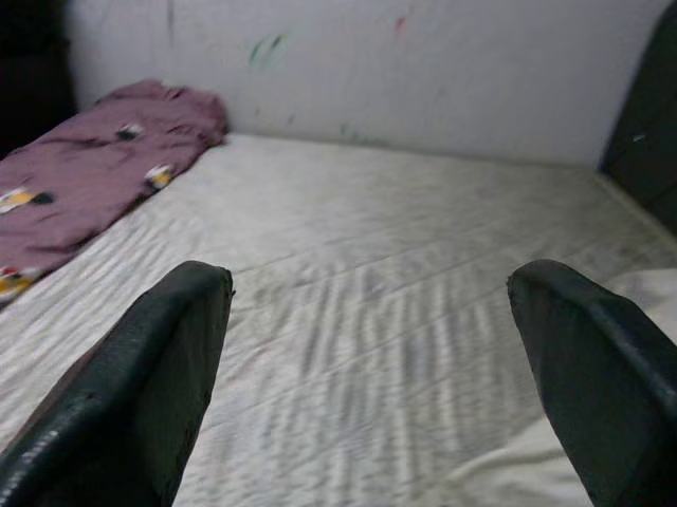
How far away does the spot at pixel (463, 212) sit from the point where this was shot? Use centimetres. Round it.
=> Approximately 103 centimetres.
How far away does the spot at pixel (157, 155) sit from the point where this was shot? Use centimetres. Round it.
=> Approximately 115 centimetres.
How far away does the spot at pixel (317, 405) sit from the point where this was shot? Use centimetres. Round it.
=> Approximately 53 centimetres.
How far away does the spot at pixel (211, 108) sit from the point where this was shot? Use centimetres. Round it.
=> Approximately 136 centimetres.
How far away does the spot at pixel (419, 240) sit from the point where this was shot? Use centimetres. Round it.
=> Approximately 91 centimetres.
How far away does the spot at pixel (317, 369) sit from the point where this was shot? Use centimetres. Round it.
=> Approximately 58 centimetres.
